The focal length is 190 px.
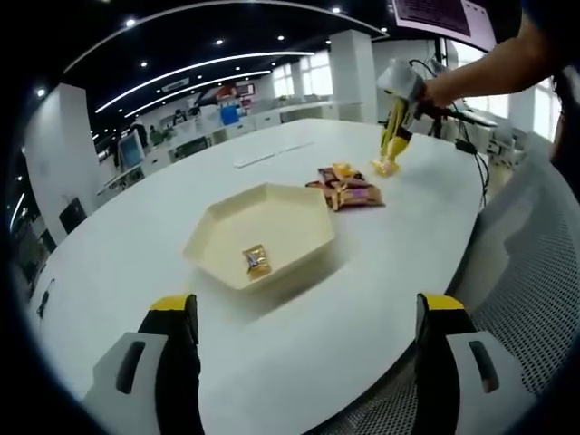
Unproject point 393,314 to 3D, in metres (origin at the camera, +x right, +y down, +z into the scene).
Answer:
(0.089, 0.097, 0.155)

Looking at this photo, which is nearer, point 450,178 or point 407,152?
point 450,178

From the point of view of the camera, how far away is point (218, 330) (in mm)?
160

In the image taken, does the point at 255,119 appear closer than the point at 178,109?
Yes

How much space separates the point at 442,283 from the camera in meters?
0.17

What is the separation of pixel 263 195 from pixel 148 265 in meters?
0.26

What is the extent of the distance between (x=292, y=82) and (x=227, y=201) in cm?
646.1

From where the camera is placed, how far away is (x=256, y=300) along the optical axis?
0.19 m

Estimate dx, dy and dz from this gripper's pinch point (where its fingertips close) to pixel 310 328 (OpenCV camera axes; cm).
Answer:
(0.9, 5.7, 3.4)

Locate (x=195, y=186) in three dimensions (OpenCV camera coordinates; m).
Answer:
(-0.321, -0.086, 0.501)

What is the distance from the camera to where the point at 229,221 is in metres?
0.31

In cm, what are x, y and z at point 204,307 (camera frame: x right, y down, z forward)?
(-11.6, 10.8, 18.3)

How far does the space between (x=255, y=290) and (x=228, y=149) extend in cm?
78.9

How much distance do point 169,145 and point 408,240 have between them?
8.469 feet

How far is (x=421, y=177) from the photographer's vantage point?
0.37 m

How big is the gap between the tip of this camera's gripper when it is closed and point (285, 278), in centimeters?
9.2

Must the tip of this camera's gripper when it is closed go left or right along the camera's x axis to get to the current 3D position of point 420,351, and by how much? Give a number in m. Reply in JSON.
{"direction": "right", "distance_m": 0.057}

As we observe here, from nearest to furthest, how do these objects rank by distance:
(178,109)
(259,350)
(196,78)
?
1. (259,350)
2. (196,78)
3. (178,109)

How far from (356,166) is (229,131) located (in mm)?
2257

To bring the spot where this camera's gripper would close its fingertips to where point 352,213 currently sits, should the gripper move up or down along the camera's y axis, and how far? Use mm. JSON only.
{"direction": "up", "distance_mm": 53}

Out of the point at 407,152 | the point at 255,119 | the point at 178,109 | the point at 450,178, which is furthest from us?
the point at 178,109

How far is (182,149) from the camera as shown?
258.8cm

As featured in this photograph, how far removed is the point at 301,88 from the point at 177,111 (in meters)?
3.98

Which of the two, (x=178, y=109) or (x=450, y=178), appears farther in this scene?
(x=178, y=109)

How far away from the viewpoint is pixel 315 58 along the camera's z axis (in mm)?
4221

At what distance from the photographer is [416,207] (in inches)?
11.30

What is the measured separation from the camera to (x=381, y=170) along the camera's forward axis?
0.39 meters
